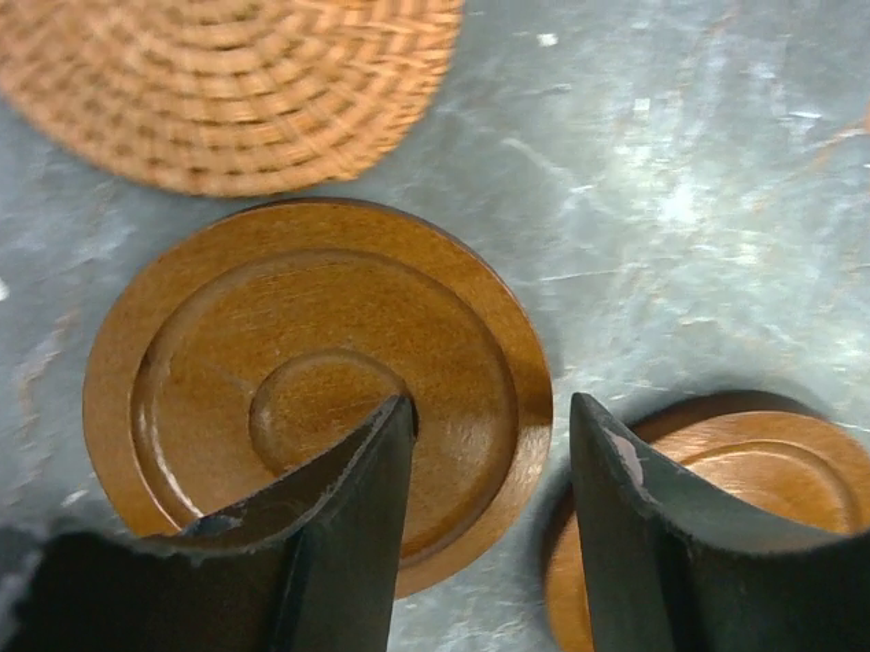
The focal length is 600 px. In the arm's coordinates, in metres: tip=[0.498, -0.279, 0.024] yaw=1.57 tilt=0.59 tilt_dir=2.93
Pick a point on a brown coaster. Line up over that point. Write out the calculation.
Brown coaster: pixel (319, 308)
Spot straight below the gripper: (488, 405)
Gap right in the image ≈ -0.039 m
Gap up in the image ≈ 0.027 m
Image right, in the arm's axes = (cos(yaw), sin(yaw)) = (cos(1.57), sin(1.57)) = (0.001, 1.000)
Image up, in the arm's axes = (-sin(yaw), cos(yaw)) = (-1.000, 0.001)
Move = gap right · image right + gap up · image up = -0.039 · (0.001, 1.000) + 0.027 · (-1.000, 0.001) = (-0.027, -0.039) m
Goal = tip + move = (0.498, -0.279) + (-0.027, -0.039) = (0.471, -0.318) m
Length of the move = √((-0.027)² + (-0.039)²) = 0.047 m
Lined up before moving (within 0.02 m)? 0.047 ≥ 0.02, so no
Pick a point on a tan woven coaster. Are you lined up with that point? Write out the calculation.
Tan woven coaster: pixel (218, 96)
Spot straight below the gripper: (488, 405)
Gap right in the image ≈ -0.054 m
Gap up in the image ≈ 0.072 m
Image right, in the arm's axes = (cos(yaw), sin(yaw)) = (cos(1.57), sin(1.57)) = (0.001, 1.000)
Image up, in the arm's axes = (-sin(yaw), cos(yaw)) = (-1.000, 0.001)
Move = gap right · image right + gap up · image up = -0.054 · (0.001, 1.000) + 0.072 · (-1.000, 0.001) = (-0.072, -0.054) m
Goal = tip + move = (0.498, -0.279) + (-0.072, -0.054) = (0.426, -0.333) m
Length of the move = √((-0.072)² + (-0.054)²) = 0.090 m
Lined up (within 0.02 m)? 0.090 ≥ 0.02, so no
